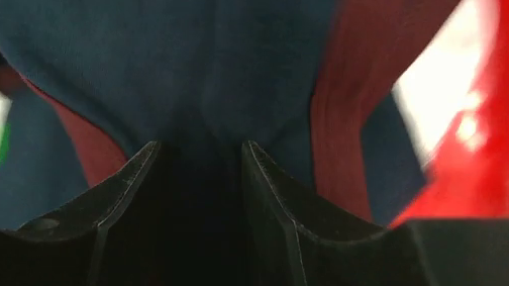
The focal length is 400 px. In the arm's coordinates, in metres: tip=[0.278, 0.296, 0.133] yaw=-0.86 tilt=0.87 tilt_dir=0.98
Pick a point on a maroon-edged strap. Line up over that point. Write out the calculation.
Maroon-edged strap: pixel (397, 1)
Going straight down, the gripper lands at: (201, 150)
Offset right in the picture ≈ 0.070 m
Offset up in the picture ≈ 0.055 m
Picture right, in the arm's axes = (cos(yaw), sin(yaw)) = (cos(-0.86), sin(-0.86)) = (0.652, -0.758)
Picture up, in the arm's axes = (-sin(yaw), cos(yaw)) = (0.758, 0.652)
Move = offset right × picture right + offset up × picture up = 0.070 × (0.652, -0.758) + 0.055 × (0.758, 0.652) = (0.087, -0.017) m
Target = tip + move = (0.278, 0.296) + (0.087, -0.017) = (0.365, 0.279) m
Length of the move = √(0.087² + (-0.017)²) = 0.089 m
Lined up already (within 0.02 m)? 0.089 ≥ 0.02, so no
